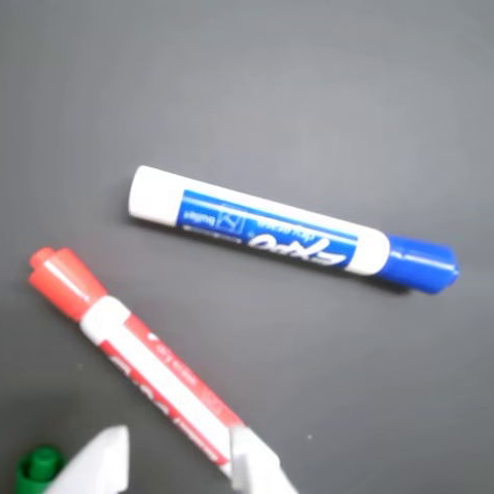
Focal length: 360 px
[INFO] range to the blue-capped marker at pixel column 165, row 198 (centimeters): 12.5
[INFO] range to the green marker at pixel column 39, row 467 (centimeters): 13.7
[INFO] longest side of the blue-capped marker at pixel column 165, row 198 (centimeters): 11.8
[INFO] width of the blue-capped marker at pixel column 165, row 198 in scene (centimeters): 1.7
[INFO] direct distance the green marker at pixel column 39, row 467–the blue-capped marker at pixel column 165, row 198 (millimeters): 114
